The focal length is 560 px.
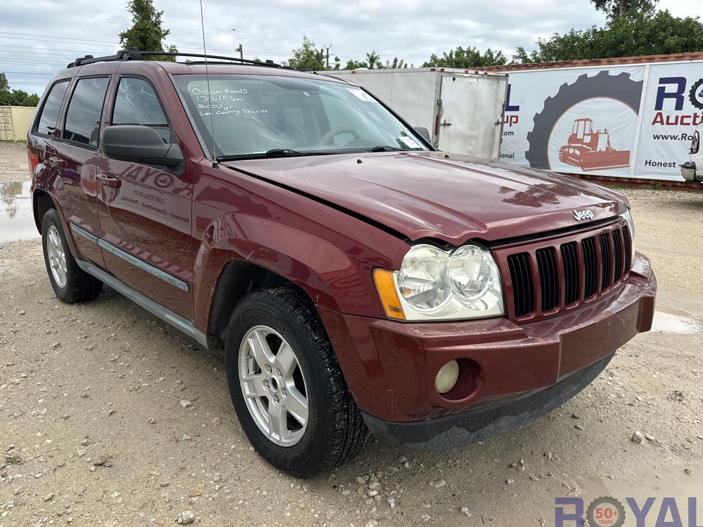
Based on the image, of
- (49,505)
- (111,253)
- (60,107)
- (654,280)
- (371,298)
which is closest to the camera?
(371,298)

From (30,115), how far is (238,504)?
130ft

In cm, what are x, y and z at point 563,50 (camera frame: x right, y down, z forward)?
(996, -1001, 2672)

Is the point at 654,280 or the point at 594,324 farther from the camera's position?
the point at 654,280

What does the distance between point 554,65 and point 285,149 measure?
1319 cm

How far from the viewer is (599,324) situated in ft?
7.23

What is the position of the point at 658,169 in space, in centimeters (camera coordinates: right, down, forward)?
(696, -214, 1294)

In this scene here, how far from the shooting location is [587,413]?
3085mm

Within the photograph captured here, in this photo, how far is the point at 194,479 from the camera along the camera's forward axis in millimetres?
2474

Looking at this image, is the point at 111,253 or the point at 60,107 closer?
the point at 111,253

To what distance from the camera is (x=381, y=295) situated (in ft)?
6.26

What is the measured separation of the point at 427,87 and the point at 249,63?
825cm

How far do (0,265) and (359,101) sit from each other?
4.45m

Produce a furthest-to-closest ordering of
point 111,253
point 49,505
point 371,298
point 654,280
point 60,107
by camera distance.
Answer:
point 60,107, point 111,253, point 654,280, point 49,505, point 371,298

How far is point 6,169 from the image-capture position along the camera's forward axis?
1641 centimetres

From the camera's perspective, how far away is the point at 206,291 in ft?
8.65

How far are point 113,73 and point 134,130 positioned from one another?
4.05 feet

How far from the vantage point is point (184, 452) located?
105 inches

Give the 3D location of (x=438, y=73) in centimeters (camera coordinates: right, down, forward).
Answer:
(176, -384, 1141)

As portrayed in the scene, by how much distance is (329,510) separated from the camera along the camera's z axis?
2.31 m

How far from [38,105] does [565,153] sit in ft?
41.1

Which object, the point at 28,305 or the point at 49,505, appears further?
the point at 28,305

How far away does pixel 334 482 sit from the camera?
8.14 ft
